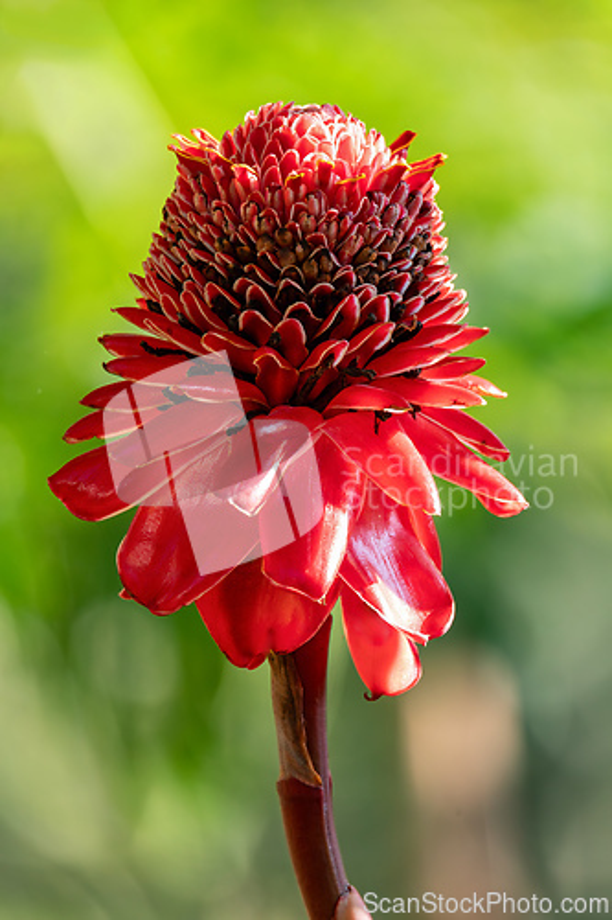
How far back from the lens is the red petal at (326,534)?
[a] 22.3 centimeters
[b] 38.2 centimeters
[b] 38.2 centimeters

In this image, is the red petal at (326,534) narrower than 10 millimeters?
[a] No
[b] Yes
[a] No

